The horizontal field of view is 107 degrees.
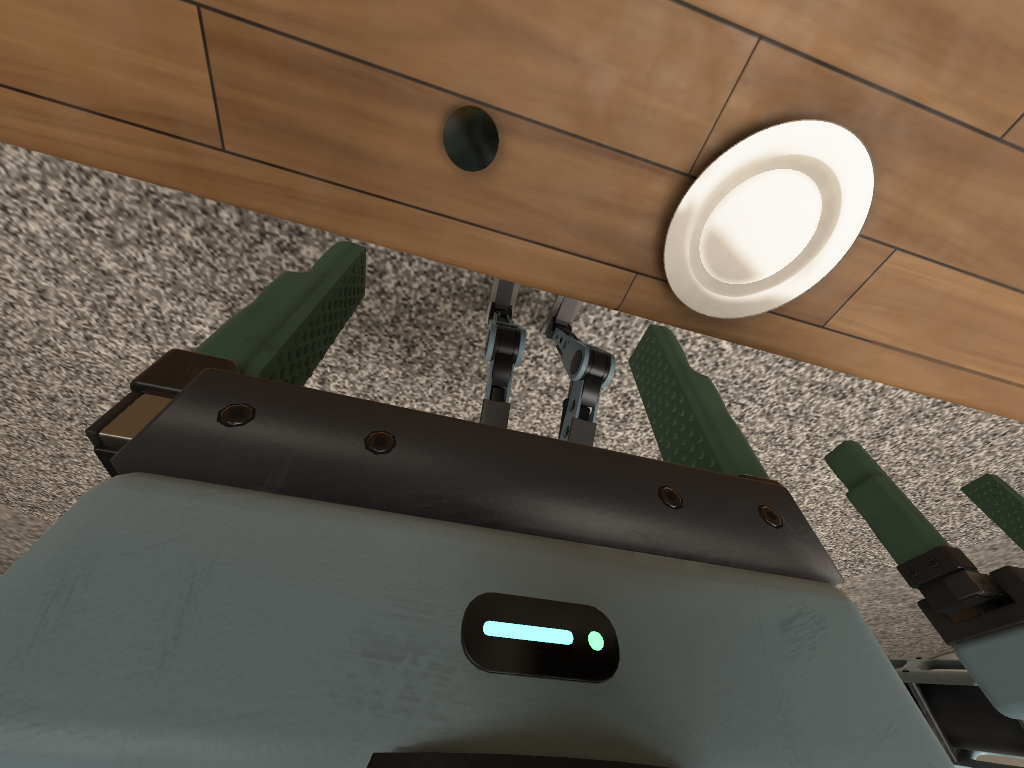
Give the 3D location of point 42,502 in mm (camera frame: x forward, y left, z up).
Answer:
(2226, 2753, -695)

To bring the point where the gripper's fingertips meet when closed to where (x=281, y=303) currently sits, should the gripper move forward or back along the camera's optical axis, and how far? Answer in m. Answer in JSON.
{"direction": "back", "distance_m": 0.053}

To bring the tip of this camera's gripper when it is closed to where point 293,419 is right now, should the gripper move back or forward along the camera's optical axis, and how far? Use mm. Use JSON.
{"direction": "back", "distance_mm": 92}

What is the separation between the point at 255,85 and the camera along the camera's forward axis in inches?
11.32

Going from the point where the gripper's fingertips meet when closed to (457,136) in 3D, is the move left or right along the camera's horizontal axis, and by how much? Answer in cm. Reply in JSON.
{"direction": "left", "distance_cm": 4.2}

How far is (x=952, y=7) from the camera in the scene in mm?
254

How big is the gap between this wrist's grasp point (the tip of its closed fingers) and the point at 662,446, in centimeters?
7.5

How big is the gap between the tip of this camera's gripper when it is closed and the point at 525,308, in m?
1.230

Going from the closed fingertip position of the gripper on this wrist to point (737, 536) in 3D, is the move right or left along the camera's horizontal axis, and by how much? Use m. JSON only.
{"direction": "right", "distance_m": 0.039}

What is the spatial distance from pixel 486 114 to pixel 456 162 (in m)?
0.041

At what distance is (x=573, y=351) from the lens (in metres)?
1.002

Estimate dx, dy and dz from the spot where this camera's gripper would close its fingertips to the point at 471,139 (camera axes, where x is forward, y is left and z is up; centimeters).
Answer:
(15.1, 3.1, 16.4)

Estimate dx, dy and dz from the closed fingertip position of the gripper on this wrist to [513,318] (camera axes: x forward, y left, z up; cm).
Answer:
(123.2, -0.6, 20.9)

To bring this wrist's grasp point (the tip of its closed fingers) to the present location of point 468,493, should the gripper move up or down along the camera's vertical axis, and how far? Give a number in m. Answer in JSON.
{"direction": "down", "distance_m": 0.046}

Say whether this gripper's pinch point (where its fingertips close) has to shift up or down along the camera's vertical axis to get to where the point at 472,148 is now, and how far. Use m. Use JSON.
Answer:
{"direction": "up", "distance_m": 0.159}

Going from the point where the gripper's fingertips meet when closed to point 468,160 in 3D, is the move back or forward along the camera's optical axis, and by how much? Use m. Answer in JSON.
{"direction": "forward", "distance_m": 0.160}

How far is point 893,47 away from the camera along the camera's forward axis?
26.8cm

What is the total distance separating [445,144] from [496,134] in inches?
1.63

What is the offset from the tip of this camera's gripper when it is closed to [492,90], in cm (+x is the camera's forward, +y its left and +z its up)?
(13.7, 1.4, 19.2)

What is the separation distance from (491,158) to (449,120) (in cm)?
4.1
